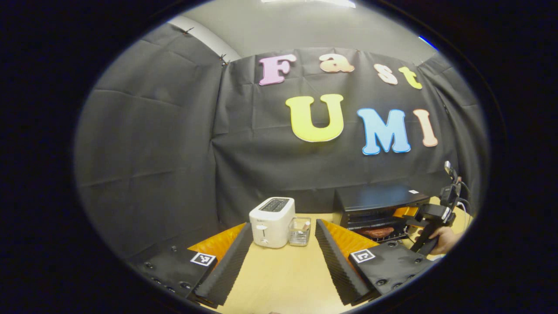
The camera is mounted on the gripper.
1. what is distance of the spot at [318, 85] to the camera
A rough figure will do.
80cm
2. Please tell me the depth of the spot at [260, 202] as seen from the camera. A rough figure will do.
87cm
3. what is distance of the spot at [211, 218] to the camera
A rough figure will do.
72cm
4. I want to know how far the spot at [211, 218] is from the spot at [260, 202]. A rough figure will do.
35cm
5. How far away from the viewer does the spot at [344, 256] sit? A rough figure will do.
7cm
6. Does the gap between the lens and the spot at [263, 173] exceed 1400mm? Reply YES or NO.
NO
